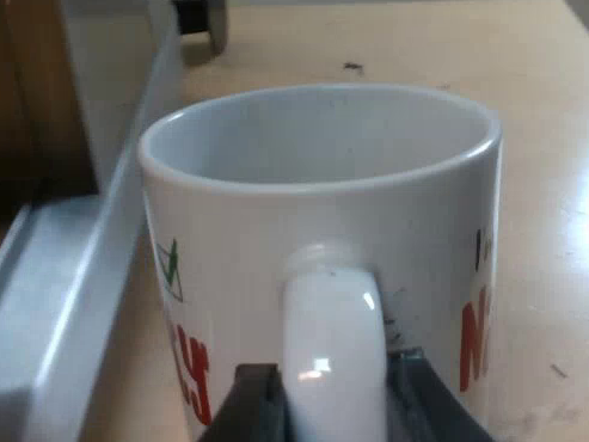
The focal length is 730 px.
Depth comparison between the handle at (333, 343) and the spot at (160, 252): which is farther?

The spot at (160, 252) is farther.

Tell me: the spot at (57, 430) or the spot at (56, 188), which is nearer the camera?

That's the spot at (57, 430).

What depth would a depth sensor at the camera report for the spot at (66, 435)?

It's roughly 0.203 m from the lens.

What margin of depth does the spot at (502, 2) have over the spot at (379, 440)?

My estimate is 0.435 m.

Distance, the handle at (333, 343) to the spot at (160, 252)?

0.063 m or so.

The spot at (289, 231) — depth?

Maybe 0.131 m.

